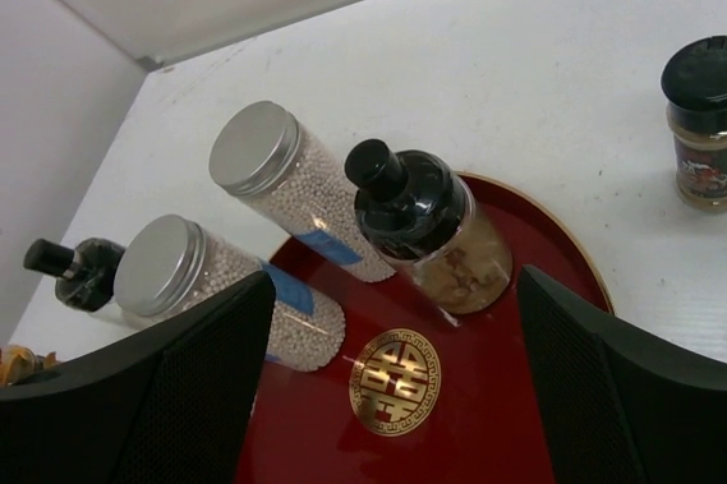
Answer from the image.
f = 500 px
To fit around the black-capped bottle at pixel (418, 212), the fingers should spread 2 inches.
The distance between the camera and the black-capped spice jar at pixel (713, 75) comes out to 9 inches.
